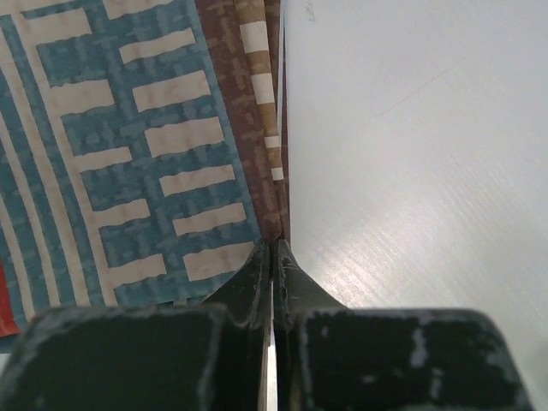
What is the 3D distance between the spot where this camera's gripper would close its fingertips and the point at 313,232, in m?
0.021

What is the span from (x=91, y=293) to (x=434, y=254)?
0.162m

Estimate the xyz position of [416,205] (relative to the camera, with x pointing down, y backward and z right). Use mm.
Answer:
(0, -157, 66)

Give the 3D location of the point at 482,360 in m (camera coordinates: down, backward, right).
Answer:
(0.014, -0.031, 0.019)

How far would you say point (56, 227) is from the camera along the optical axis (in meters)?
0.146

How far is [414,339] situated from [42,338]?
3.6 centimetres

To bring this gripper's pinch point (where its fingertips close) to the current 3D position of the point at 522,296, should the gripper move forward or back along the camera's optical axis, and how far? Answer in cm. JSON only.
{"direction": "forward", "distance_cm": 1.9}

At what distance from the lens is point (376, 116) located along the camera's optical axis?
150 millimetres

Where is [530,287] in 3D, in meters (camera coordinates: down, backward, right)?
(0.041, -0.167, 0.129)

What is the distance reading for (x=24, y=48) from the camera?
0.135 m

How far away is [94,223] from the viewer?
0.480ft

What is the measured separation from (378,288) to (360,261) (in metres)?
0.017

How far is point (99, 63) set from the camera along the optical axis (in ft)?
0.449

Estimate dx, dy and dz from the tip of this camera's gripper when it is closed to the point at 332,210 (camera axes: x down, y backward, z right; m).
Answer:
(-0.017, -0.006, 0.028)

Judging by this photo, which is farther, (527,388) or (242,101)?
(527,388)

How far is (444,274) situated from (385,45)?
111 mm

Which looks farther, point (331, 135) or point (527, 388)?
point (527, 388)

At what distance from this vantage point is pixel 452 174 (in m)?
0.156

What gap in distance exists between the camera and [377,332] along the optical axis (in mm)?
33

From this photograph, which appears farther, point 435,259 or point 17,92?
point 435,259

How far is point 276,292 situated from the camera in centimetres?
8.9

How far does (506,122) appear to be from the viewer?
154 millimetres

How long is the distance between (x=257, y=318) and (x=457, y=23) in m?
0.156

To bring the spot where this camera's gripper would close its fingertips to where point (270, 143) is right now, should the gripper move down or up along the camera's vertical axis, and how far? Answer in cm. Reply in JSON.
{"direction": "up", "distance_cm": 4.6}

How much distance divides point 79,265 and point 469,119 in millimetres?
191
